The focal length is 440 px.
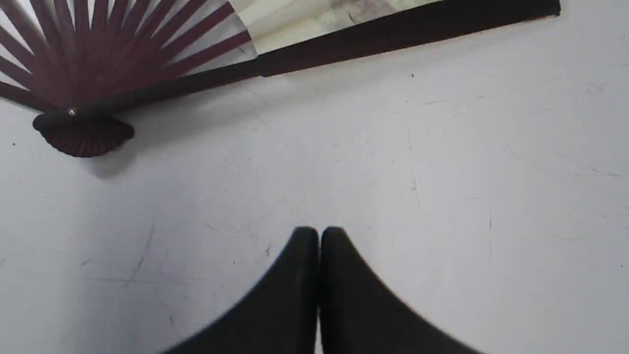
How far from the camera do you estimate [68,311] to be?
0.899 ft

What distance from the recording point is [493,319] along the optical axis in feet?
0.877

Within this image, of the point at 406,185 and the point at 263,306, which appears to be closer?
the point at 263,306

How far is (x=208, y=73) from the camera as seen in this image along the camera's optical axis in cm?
27.4

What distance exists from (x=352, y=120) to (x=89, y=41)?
0.583 ft

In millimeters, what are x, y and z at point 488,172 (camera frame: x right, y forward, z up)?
(108, 280, -5)

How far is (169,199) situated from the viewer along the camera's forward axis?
0.282 metres

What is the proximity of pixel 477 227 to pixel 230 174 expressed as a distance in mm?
159

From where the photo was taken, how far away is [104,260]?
27.8 centimetres

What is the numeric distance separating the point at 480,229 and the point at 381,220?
6.2cm

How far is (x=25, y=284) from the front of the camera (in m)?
0.277

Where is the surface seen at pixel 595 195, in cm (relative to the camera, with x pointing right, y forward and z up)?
(17.3, 27.6, -1.9)

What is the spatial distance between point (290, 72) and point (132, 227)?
0.467 feet

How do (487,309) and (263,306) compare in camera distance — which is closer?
(263,306)

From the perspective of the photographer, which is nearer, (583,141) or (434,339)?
(434,339)

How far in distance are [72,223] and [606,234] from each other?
334 mm

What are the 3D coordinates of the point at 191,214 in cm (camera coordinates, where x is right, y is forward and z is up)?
(-8.0, 28.0, -3.1)

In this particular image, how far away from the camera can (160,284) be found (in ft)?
0.903

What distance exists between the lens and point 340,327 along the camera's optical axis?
0.228 feet

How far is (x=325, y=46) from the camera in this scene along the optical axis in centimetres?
28.5

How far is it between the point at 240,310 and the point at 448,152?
0.760 feet
